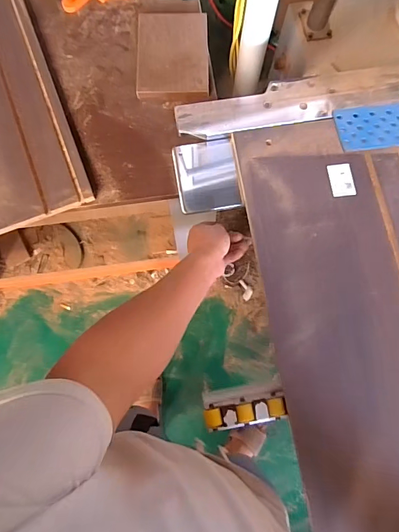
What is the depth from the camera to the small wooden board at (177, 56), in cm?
74.3
